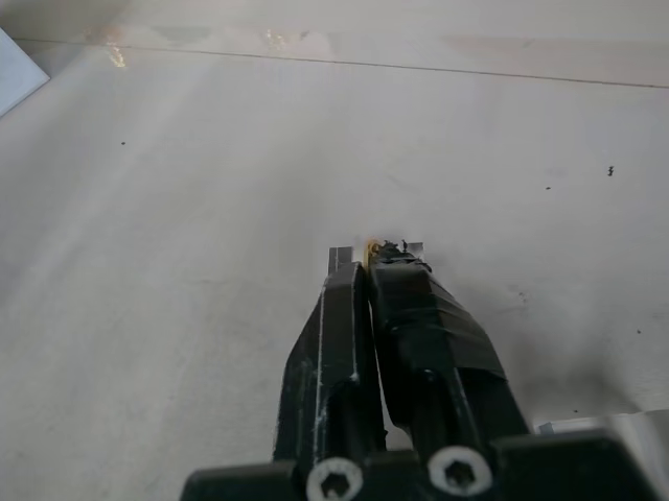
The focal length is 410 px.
> If you measured from the camera, would the point at 202,358 or the point at 332,311 be closer?
the point at 332,311
> Determine whether the point at 82,292 or the point at 480,330 is closer to the camera.
the point at 480,330
> So how far away from us is the point at 127,337 in this picture? A rough figure will do.
0.13 m
